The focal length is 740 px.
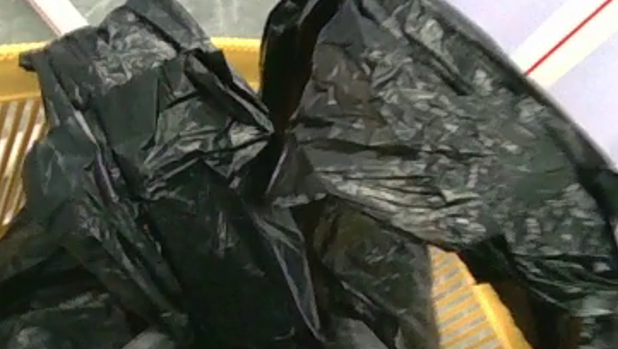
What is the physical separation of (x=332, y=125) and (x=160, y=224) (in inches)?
1.65

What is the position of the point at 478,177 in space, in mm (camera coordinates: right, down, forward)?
(32, 1, 142)

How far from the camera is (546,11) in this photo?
86.0 centimetres

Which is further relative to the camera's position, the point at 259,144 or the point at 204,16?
the point at 204,16

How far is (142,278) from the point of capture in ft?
0.504

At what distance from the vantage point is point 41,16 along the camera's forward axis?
0.602m

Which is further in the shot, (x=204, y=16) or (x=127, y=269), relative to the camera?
(x=204, y=16)

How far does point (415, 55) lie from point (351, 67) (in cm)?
1.3

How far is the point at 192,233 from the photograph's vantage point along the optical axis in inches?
6.04

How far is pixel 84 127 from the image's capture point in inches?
6.48

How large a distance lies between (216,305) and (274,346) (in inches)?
0.59

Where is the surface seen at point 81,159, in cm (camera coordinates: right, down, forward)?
(-5.0, -0.3, 16.2)

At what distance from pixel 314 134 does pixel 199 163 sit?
0.026 metres

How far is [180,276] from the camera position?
15.4cm

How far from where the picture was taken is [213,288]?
0.151 meters

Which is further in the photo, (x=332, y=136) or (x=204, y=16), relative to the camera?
(x=204, y=16)

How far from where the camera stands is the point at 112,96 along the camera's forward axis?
0.546 feet

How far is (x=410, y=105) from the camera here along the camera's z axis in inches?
5.80

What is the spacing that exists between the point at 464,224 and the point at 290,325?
4.0cm

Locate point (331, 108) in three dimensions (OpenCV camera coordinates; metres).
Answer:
(0.004, -0.013, 0.149)

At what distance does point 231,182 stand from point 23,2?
0.531 meters
